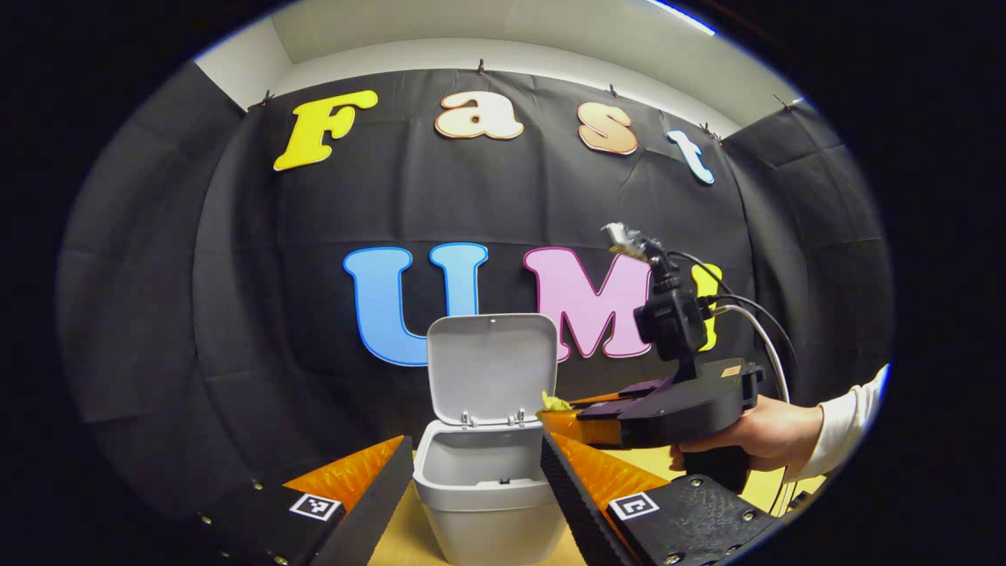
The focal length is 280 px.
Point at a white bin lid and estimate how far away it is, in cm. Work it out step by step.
Position in the image: (493, 350)
Edges: (428, 372), (556, 368)
Span in pixels = √((556 - 428)² + (372 - 368)²) = 128 px
Physical span ≈ 19.9 cm
Distance from the camera = focal length · physical span / span in pixels = 280 · 19.9 / 128 = 43.5 cm
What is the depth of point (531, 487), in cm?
24.5
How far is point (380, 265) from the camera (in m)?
0.618
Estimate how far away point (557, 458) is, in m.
0.115
